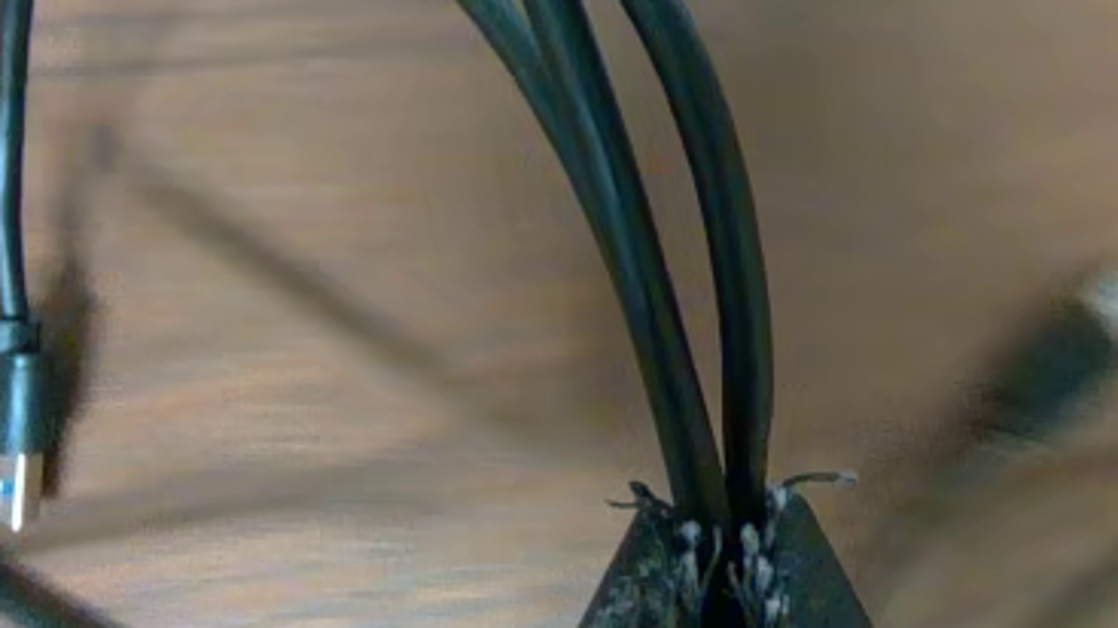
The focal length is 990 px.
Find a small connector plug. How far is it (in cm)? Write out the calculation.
Position in the image: (10, 431)
Edges: (1, 527), (15, 321)
Apparent size = √((15 − 1)² + (527 − 321)²) = 206 px
Actual size ≈ 3.6 cm
Distance = focal length × actual size ÷ apparent size = 990 × 3.6 ÷ 206 = 17.3 cm
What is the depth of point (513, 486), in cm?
18.3
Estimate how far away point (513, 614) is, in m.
0.178
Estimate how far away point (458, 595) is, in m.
0.178
